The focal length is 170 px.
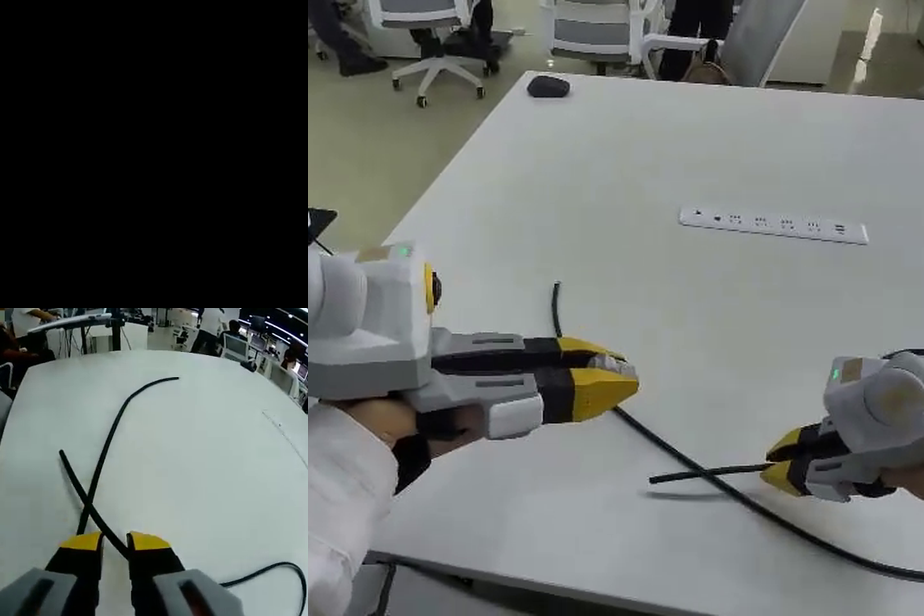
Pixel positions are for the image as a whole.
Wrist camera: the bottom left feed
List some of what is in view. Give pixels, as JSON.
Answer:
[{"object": "black cable", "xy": [110, 438]}]

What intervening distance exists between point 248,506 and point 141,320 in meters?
5.72

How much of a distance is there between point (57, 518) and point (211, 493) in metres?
0.16

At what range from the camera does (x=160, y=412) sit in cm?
25.3

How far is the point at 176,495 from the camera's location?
0.538ft

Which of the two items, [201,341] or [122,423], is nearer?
[122,423]

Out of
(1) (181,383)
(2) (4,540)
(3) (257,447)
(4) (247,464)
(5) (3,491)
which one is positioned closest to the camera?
(2) (4,540)

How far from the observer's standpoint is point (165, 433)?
222 mm

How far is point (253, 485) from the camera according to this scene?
0.627 feet

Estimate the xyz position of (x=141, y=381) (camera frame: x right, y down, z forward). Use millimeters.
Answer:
(-21, -169, 320)

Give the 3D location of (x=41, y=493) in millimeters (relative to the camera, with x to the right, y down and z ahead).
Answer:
(-111, 32, 135)

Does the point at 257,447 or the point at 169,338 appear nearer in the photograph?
the point at 257,447

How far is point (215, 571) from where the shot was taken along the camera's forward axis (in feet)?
0.39

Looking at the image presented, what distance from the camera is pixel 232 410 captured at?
309mm

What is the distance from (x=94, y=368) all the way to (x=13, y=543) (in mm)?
401

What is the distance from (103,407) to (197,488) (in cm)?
18.2

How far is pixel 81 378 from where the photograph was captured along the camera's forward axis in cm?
30.2

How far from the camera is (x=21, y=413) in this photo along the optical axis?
0.676 feet
